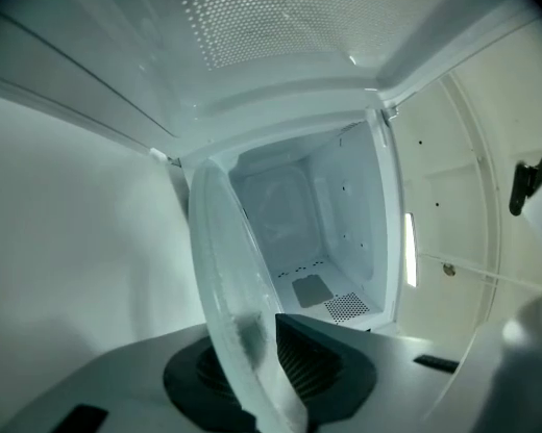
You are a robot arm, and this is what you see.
Checking: how far is the spot at (x=378, y=131) from my camera right now? [mm]
151

What's the depth of the spot at (x=212, y=147) in this frame? [mm]
134

what's the real distance the spot at (x=378, y=131) to the spot at (x=212, y=147)
[mm]
177

Identify the one closer to the camera: the spot at (x=308, y=125) or the spot at (x=323, y=246).
spot at (x=308, y=125)

Checking: how far is the spot at (x=308, y=125) from the spot at (x=323, y=246)? [mm]
340

